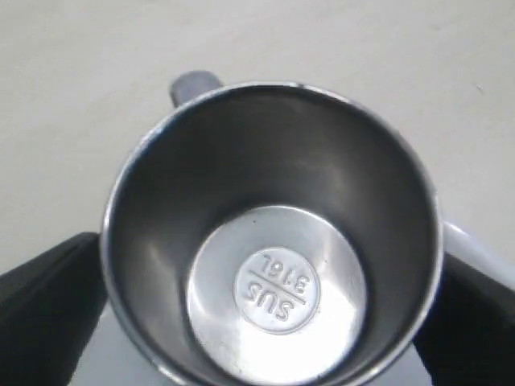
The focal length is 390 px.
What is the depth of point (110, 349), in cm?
15.8
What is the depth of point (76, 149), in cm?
20.6
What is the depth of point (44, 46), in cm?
24.4
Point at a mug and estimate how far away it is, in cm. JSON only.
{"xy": [273, 242], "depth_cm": 13.0}
